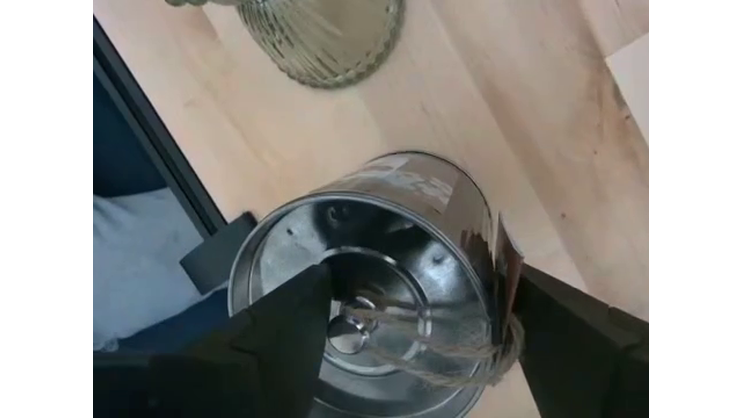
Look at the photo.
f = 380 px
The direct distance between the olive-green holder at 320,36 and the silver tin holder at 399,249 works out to 12.2 centimetres.
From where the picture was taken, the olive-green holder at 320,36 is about 17.5 centimetres away.
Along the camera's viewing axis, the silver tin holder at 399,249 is 9.9 centimetres out.
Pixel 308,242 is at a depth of 10.7 centimetres.
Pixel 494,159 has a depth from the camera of 16.7 centimetres.
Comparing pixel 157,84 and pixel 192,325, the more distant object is pixel 192,325.
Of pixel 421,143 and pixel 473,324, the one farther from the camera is pixel 421,143.
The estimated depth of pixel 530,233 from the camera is 17.1 centimetres.
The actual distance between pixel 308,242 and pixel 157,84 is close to 15.8 centimetres.
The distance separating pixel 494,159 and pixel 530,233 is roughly 3.8 centimetres.
